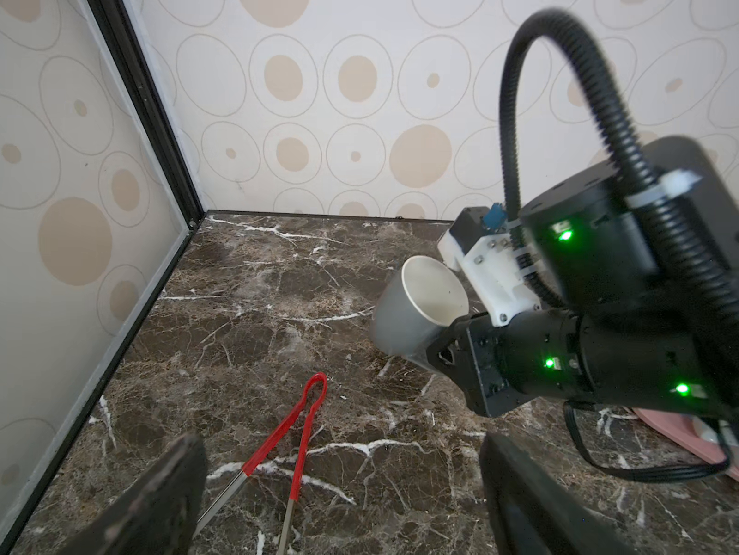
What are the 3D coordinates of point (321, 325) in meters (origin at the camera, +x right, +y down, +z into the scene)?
(-0.068, 0.063, 0.426)

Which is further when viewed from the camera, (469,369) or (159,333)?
(159,333)

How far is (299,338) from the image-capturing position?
0.41 meters

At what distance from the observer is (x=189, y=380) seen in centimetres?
36.2

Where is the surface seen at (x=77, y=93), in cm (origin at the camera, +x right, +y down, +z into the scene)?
(-37.2, -21.8, 36.2)

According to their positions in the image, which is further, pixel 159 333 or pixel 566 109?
pixel 566 109

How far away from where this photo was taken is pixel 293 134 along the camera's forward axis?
51.8cm

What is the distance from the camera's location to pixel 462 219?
0.27 meters

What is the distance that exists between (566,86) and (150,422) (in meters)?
0.69

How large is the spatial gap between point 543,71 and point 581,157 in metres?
0.16

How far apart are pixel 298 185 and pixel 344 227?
0.12 metres

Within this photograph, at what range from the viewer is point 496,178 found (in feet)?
1.89

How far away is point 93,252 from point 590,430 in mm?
647

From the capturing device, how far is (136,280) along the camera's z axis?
0.48 m

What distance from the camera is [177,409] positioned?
34.0cm

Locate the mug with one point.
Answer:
(416, 308)

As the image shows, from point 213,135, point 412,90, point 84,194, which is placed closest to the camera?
point 84,194

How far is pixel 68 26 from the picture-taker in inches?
13.67
